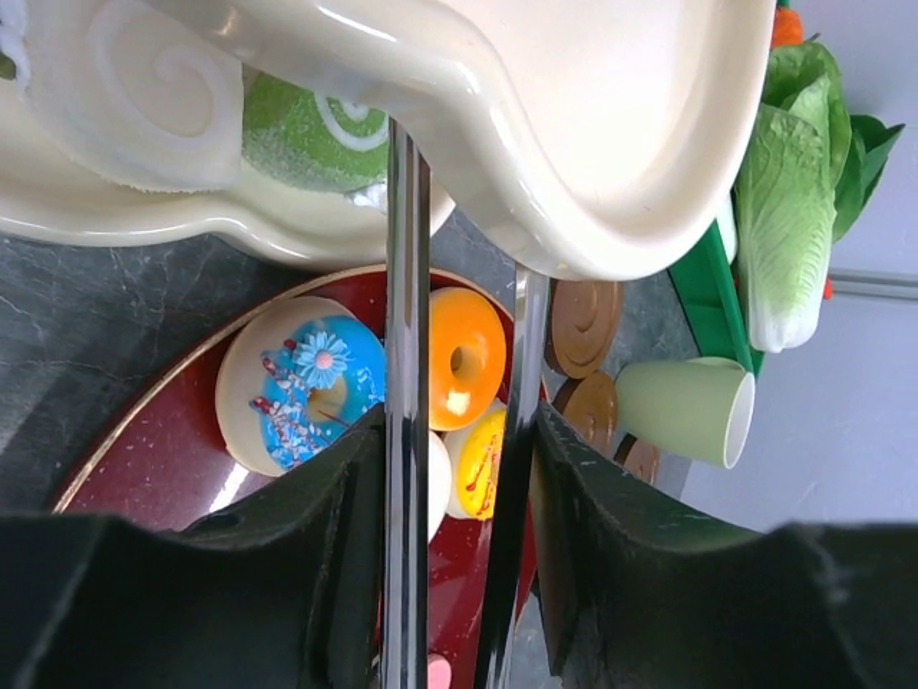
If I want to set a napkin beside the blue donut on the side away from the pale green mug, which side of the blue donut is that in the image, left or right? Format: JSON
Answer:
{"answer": "left"}
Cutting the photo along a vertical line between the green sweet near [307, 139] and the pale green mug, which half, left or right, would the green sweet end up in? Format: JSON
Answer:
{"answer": "left"}
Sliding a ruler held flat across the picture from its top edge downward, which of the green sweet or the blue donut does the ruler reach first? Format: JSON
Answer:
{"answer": "the green sweet"}
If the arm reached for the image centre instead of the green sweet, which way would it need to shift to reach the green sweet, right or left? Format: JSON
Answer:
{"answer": "left"}
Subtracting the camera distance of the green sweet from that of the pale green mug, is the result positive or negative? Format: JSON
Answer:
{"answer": "positive"}
